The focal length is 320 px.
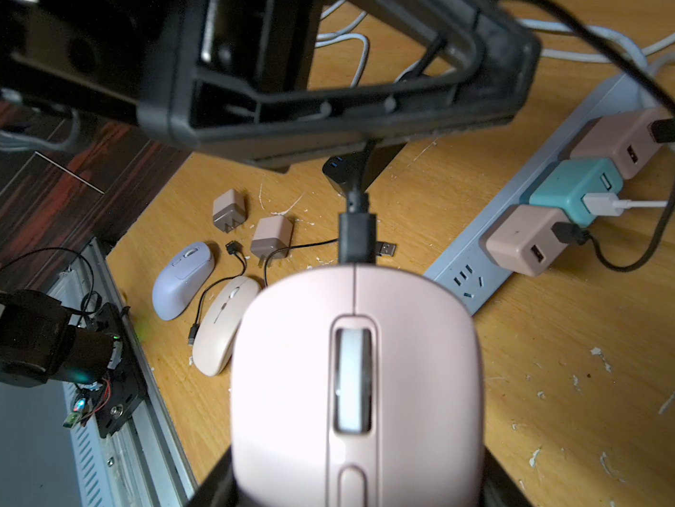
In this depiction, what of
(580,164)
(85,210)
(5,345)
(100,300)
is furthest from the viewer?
(85,210)

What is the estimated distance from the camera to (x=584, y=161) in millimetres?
211

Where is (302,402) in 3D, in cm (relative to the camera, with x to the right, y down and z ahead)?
(-0.7, 2.9, 6.6)

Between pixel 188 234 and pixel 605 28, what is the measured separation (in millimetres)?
574

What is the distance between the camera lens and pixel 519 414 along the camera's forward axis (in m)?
0.221

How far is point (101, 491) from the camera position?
364 mm

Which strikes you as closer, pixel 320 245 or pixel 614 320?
pixel 614 320

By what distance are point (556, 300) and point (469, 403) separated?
0.223 m

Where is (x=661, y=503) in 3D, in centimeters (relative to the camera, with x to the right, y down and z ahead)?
(18.3, 13.2, 17.3)

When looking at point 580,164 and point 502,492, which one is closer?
point 502,492

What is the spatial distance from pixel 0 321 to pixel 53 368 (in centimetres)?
7.4

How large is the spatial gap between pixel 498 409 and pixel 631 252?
0.478 ft

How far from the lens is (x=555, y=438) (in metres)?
0.206

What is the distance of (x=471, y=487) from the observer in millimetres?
65

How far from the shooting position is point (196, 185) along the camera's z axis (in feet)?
1.868

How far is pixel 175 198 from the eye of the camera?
583mm

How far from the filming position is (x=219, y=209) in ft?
1.494

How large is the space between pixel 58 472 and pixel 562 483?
557 mm

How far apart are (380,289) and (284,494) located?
0.143 feet

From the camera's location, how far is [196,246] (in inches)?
17.77

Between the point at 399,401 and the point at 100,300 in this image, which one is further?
the point at 100,300

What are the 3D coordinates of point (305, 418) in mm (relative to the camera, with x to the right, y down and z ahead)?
(-6, 32, 65)

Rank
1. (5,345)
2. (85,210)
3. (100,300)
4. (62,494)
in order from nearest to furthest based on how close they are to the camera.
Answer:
1. (5,345)
2. (62,494)
3. (100,300)
4. (85,210)
